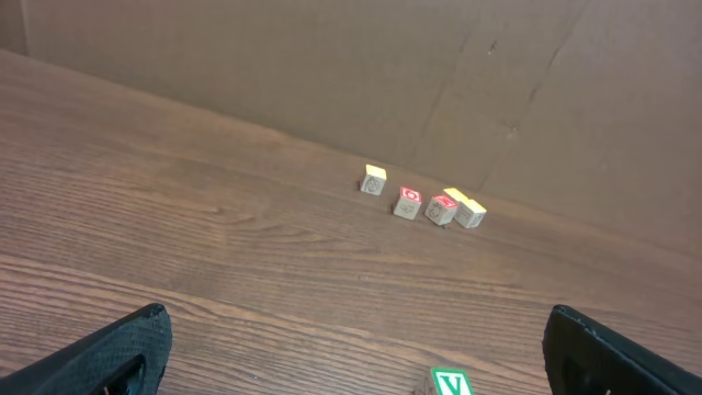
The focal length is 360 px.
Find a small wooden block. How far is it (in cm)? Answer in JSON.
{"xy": [442, 206], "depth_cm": 49.5}
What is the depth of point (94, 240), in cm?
29.6
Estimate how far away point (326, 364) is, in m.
0.27
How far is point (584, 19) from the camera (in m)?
0.52
